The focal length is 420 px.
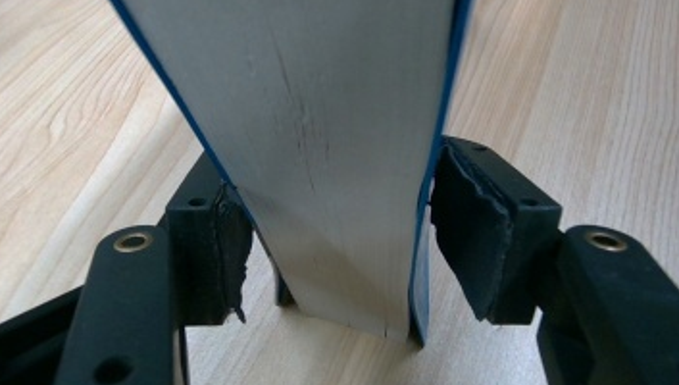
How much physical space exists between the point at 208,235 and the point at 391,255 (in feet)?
0.112

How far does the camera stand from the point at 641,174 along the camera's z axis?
15.7 centimetres

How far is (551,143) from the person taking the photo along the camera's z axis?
0.549ft

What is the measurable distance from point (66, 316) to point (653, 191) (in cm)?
18.0

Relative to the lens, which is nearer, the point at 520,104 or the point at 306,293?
the point at 306,293

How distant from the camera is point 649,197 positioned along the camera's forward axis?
0.152 m

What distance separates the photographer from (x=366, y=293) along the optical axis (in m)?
0.097

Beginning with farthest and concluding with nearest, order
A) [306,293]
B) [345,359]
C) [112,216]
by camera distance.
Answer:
1. [112,216]
2. [345,359]
3. [306,293]

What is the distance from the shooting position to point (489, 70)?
0.192m

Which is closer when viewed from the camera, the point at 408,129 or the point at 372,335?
the point at 408,129

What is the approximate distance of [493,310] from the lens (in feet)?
0.267

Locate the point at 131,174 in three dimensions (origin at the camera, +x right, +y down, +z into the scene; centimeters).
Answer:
(-8.8, -0.8, 17.2)

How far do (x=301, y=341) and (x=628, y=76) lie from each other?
0.576 feet

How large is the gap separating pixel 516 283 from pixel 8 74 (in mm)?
267

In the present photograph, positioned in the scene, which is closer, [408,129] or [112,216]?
[408,129]

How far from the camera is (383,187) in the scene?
0.065m

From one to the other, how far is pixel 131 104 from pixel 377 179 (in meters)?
0.174

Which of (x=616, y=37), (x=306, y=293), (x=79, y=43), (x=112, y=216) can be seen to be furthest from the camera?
(x=79, y=43)

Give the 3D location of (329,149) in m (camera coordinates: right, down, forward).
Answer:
(-0.001, -0.006, 0.060)

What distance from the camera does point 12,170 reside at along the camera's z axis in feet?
0.584

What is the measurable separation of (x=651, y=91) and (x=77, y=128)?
0.254 m

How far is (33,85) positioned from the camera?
208 mm

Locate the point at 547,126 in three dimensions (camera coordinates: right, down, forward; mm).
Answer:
(84, -27, 172)
